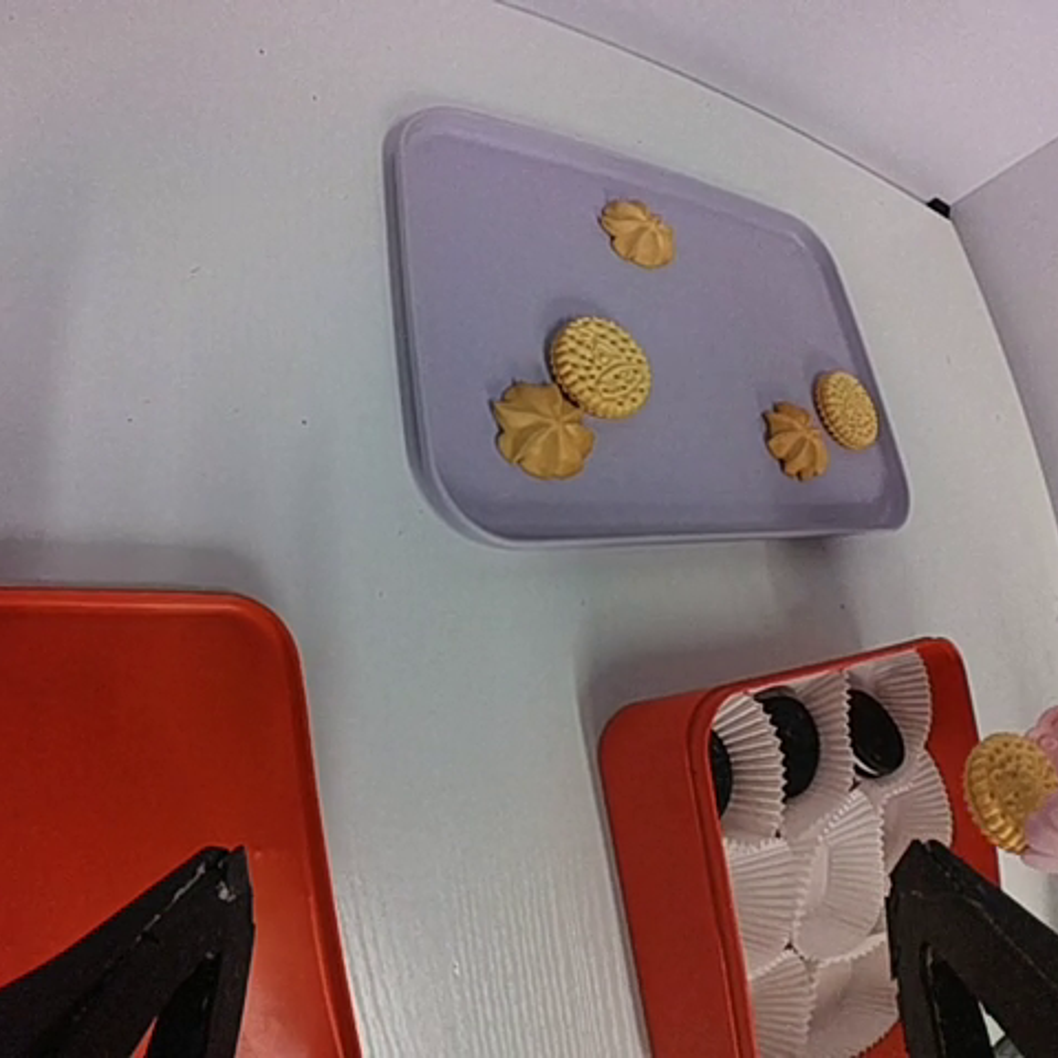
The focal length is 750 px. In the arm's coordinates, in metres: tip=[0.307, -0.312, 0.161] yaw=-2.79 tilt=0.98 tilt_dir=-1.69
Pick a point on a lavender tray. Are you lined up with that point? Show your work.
Lavender tray: pixel (501, 254)
Spot straight below the gripper: (299, 838)
Error right in the image ≈ 0.058 m
Error up in the image ≈ 0.247 m
Image right, in the arm's axes = (cos(yaw), sin(yaw)) = (cos(-2.79), sin(-2.79)) = (-0.939, -0.344)
Image up, in the arm's axes = (-sin(yaw), cos(yaw)) = (0.344, -0.939)
Move = error right × image right + error up × image up = 0.058 × (-0.939, -0.344) + 0.247 × (0.344, -0.939) = (0.031, -0.252) m
Target = tip + move = (0.307, -0.312) + (0.031, -0.252) = (0.338, -0.564) m
Distance to move = √(0.031² + (-0.252)²) = 0.254 m
Lined up (within 0.02 m)? 0.254 ≥ 0.02, so no
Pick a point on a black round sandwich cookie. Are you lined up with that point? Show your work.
Black round sandwich cookie: pixel (880, 750)
Spot straight below the gripper: (299, 838)
Error right in the image ≈ 0.255 m
Error up in the image ≈ 0.034 m
Image right, in the arm's axes = (cos(yaw), sin(yaw)) = (cos(-2.79), sin(-2.79)) = (-0.939, -0.344)
Image up, in the arm's axes = (-sin(yaw), cos(yaw)) = (0.344, -0.939)
Move = error right × image right + error up × image up = 0.255 × (-0.939, -0.344) + 0.034 × (0.344, -0.939) = (-0.228, -0.120) m
Target = tip + move = (0.307, -0.312) + (-0.228, -0.120) = (0.079, -0.432) m
Distance to move = √((-0.228)² + (-0.120)²) = 0.258 m
Lined up (within 0.02 m)? 0.258 ≥ 0.02, so no
